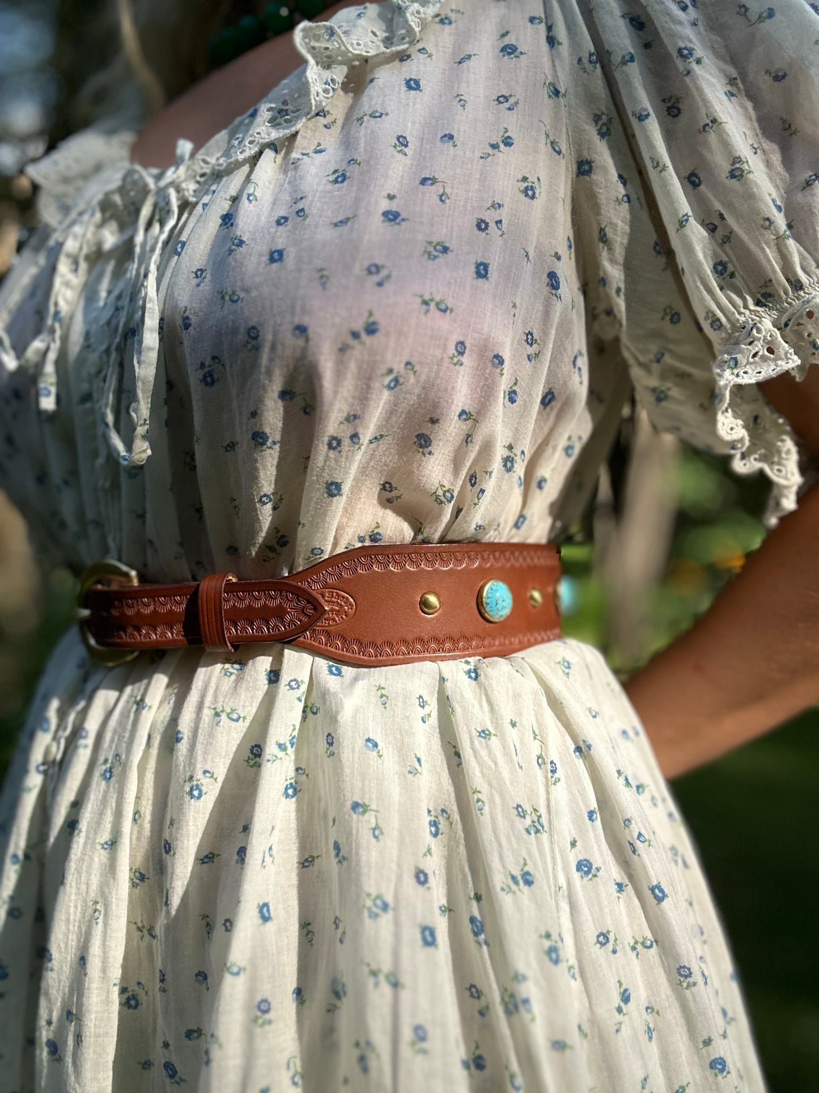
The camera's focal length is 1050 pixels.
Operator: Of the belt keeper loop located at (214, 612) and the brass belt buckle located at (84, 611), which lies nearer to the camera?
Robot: the belt keeper loop
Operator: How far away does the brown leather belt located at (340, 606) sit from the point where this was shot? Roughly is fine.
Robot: 49 cm
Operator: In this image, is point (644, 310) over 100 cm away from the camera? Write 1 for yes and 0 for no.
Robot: 0
